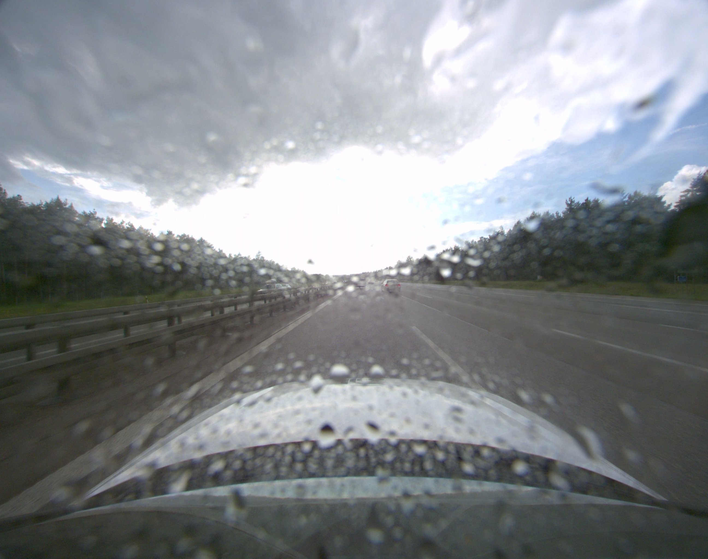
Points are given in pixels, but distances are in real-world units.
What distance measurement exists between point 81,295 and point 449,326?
2415 inches

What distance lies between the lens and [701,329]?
7190mm

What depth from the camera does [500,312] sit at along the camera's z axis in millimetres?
11423

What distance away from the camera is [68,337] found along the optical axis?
3543 millimetres

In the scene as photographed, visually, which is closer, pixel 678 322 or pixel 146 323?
pixel 146 323

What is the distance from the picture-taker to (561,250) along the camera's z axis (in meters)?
44.4

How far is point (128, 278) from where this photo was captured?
55834mm

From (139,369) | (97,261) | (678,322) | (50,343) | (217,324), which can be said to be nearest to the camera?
(50,343)

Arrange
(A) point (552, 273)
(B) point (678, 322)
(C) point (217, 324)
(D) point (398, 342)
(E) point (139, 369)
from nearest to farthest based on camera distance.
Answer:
(E) point (139, 369), (D) point (398, 342), (C) point (217, 324), (B) point (678, 322), (A) point (552, 273)

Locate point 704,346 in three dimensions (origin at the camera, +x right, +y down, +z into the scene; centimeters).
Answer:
(719, 141, 552)

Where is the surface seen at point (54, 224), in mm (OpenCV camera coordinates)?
(-45027, -7818, 39173)

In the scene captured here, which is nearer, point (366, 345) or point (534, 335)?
point (366, 345)

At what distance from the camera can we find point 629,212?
3803 centimetres

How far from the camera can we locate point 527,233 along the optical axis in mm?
54382

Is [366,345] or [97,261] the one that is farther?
[97,261]

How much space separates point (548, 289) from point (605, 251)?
16.6 metres

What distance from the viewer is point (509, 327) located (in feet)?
25.9

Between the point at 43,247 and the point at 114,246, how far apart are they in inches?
317

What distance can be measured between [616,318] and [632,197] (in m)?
54.7

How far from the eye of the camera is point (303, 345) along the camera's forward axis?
613 cm

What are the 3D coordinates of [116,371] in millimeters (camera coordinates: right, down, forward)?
(-4236, 1605, 4623)

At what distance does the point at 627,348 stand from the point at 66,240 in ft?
207

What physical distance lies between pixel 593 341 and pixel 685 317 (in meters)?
6.66
